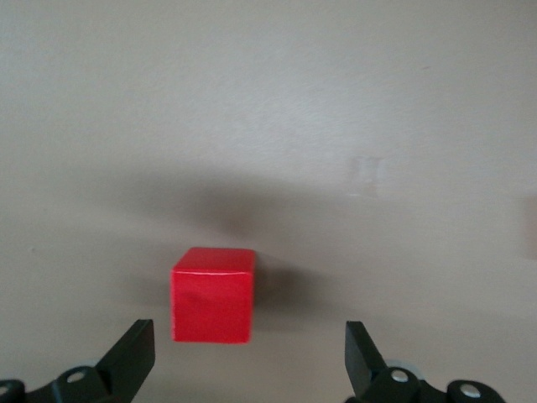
(1) How wide does the red cube measure? (in centimeters)
Solution: 4.6
(2) Estimate how far from the lens the red cube is. (in centimeters)
Solution: 18.1
